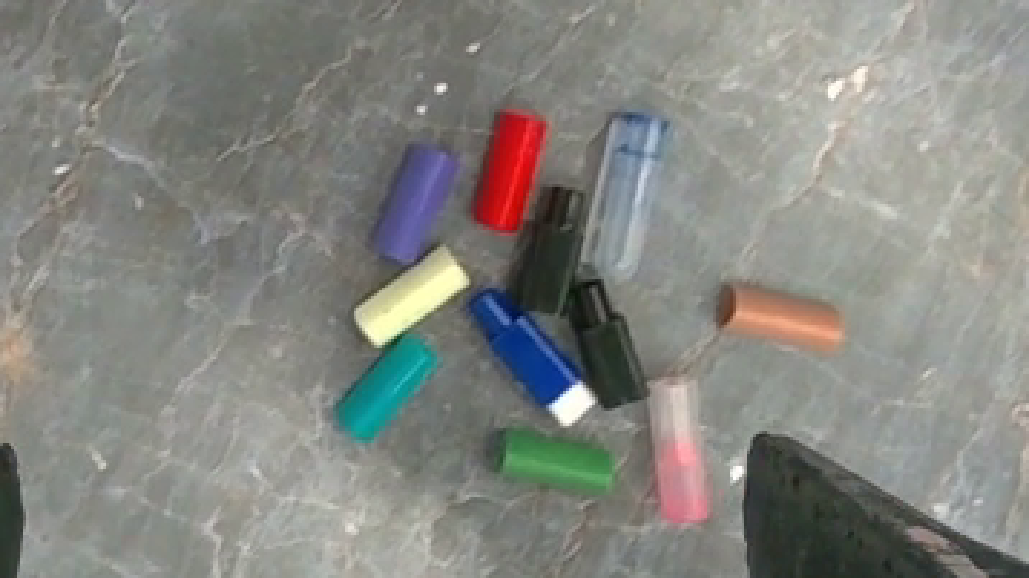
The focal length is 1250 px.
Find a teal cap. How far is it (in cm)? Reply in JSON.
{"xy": [395, 375], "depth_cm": 32.8}
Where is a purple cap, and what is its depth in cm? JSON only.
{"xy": [429, 168], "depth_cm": 31.9}
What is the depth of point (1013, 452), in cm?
34.2
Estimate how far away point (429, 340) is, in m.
0.336
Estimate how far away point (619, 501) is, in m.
0.343
